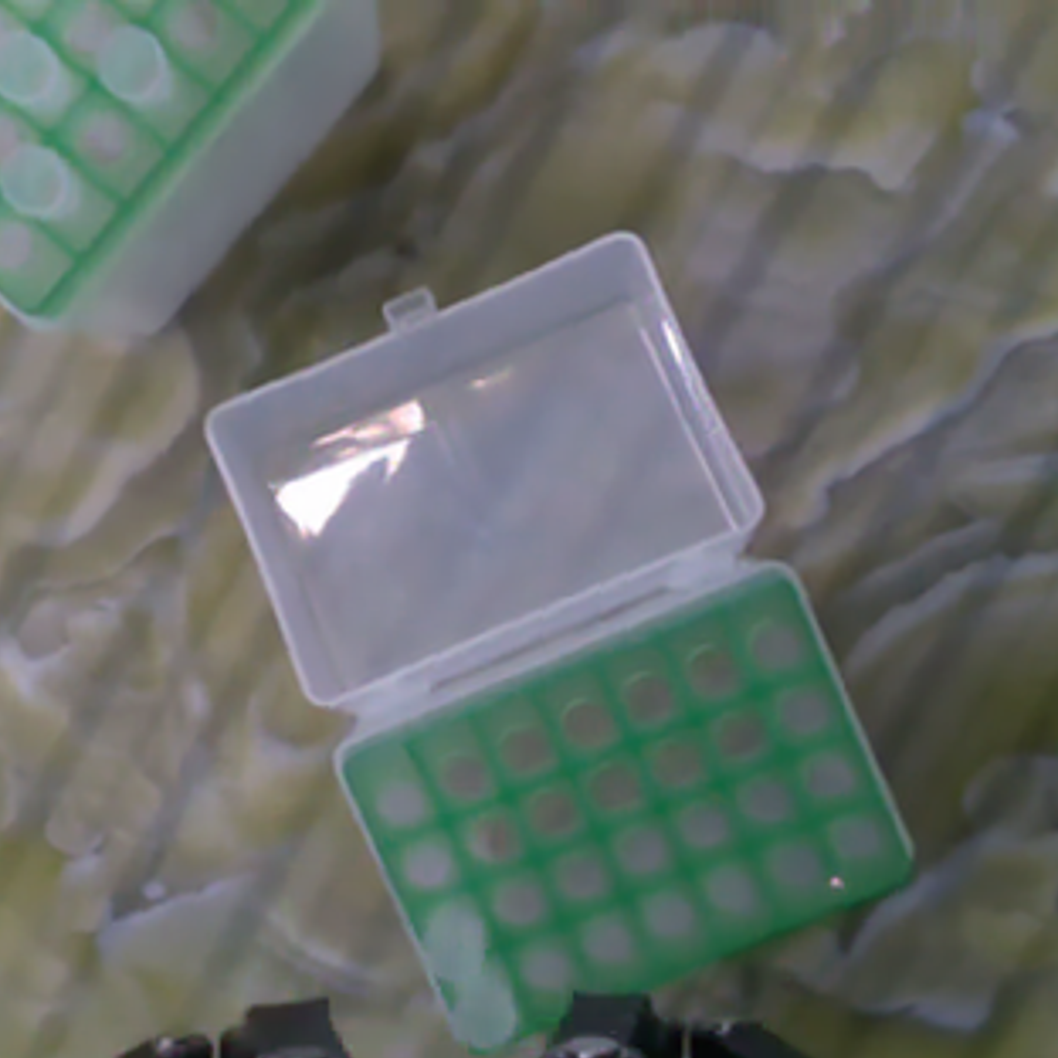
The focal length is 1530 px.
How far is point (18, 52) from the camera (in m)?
0.35
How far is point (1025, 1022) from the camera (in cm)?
52.4
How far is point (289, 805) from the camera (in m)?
0.52
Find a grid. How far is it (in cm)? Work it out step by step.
Pixel: (625, 815)
Edge pixels: (402, 911), (851, 720)
Span in the image = √((851 - 402)² + (911 - 720)²) = 488 px
Physical span ≈ 12.1 cm
Distance = focal length × physical span / span in the image = 1530 × 12.1 / 488 = 37.9 cm
